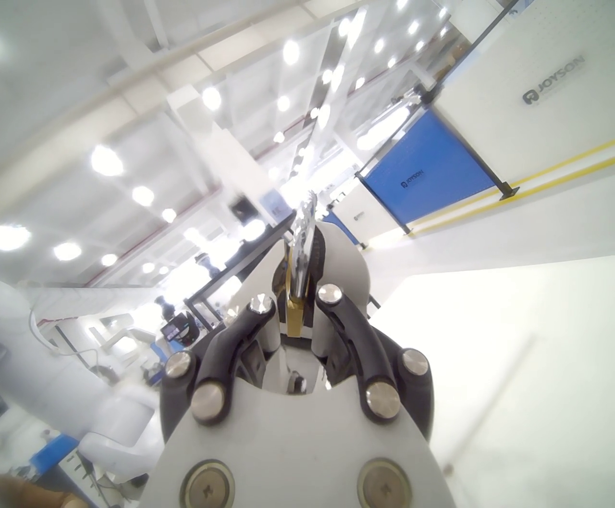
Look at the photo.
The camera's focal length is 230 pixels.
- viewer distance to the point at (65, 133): 2.06 metres
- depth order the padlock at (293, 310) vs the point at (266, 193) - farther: the point at (266, 193)
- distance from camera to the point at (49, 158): 2.03 metres
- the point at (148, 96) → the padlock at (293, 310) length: 3.01 metres
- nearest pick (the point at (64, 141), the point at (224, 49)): the point at (64, 141)
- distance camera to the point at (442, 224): 2.62 metres
